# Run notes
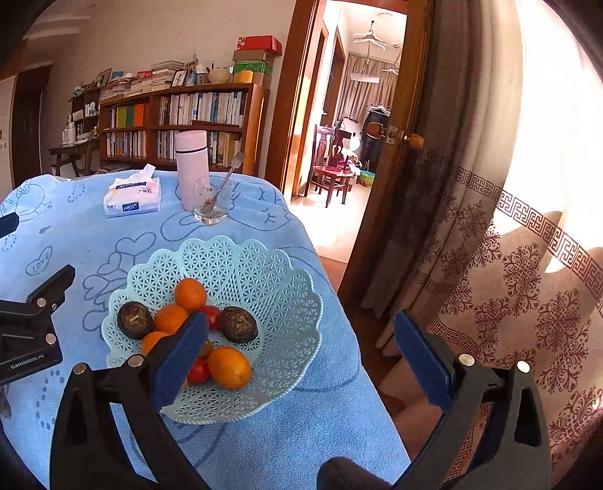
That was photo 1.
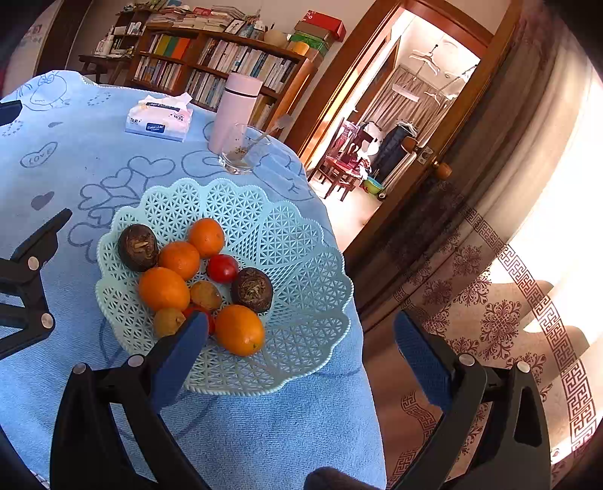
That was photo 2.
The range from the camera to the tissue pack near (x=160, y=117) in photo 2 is 31.6 cm.
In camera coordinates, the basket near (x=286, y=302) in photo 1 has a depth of 24.4 cm.
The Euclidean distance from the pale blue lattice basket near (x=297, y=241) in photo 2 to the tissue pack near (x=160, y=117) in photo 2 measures 34.4 cm.
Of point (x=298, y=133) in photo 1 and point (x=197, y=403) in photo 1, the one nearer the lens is point (x=197, y=403) in photo 1.
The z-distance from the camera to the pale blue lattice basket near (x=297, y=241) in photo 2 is 25.5 cm.
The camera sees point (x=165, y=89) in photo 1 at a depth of 107.5 cm.
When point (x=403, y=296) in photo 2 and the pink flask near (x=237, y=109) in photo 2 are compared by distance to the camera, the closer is the pink flask near (x=237, y=109) in photo 2.
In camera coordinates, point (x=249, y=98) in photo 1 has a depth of 102.4 cm.
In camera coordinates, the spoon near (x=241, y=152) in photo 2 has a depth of 35.3 cm.
